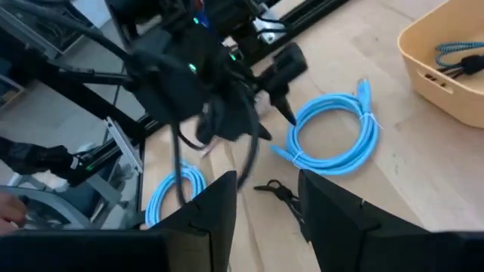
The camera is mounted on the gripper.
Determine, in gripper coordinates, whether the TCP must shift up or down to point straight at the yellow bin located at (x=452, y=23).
Up.
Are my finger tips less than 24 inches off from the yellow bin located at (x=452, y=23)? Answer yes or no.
Yes.
